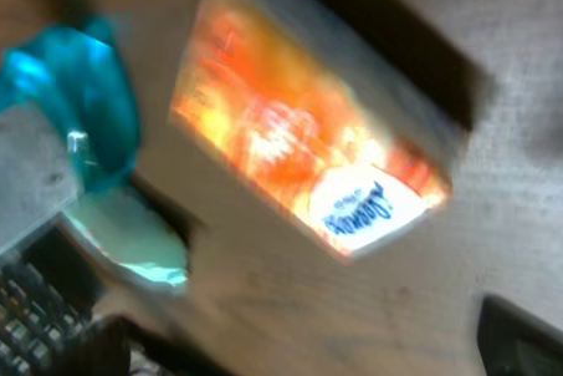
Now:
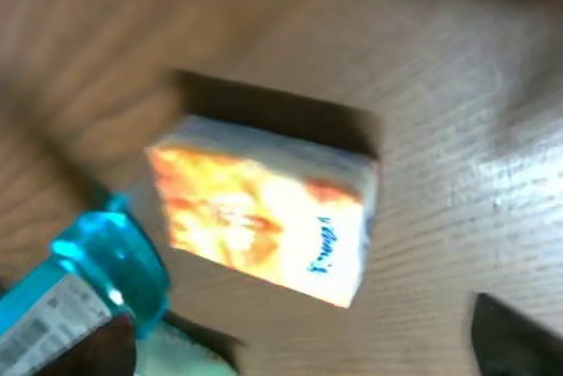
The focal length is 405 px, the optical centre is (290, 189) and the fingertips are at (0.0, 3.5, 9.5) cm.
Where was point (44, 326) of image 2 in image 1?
out of view
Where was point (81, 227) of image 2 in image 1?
[52, 44]
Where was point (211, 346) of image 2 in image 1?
[168, 218]
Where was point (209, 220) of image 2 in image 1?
[242, 109]
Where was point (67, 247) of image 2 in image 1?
[31, 64]
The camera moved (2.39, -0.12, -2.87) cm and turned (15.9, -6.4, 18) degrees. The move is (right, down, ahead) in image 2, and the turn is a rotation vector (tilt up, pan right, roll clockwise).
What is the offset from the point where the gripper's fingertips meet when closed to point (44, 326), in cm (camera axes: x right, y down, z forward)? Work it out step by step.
Same point in image 1: out of view, so can't triangulate
Estimated depth ≈ 18.0 cm
Right of the camera ≈ -11.1 cm
Down from the camera ≈ 6.2 cm
Offset = (right, down, depth) - fingertips = (-11.1, 6.2, 18.0) - (0.0, 3.5, 9.5) = (-11.1, 2.7, 8.5) cm
Between the fingers? no
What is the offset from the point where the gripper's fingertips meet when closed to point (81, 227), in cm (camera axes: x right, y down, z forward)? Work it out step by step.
Same point in image 1: (52, 44)
Lens distortion: small
With the camera's turn undone = (52, 44) rotated by (-15.9, 6.4, -18) degrees = (102, 231)
Shift in x = 102 - 81 = 21 px
Pixels from centre = 102 - 290 = -188 px
Depth = (focal length · move right - pixels from centre · move ahead) / shift = (405 · 2.39 - (-188) · (-2.87)) / 21 = (967.95 - 539.56) / 21 = 428.39 / 21 = 20.4 cm
Right of the camera = (x - centre x) · depth / focal length = (81 - 290) · 20.4 / 405 = -10.5 cm
Down from the camera = (y - centre y) · depth / focal length = (227 - 189) · 20.4 / 405 = 1.9 cm
Offset = (right, down, depth) - fingertips = (-10.5, 1.9, 20.4) - (0.0, 3.5, 9.5) = (-10.5, -1.6, 10.9) cm
Between the fingers? no
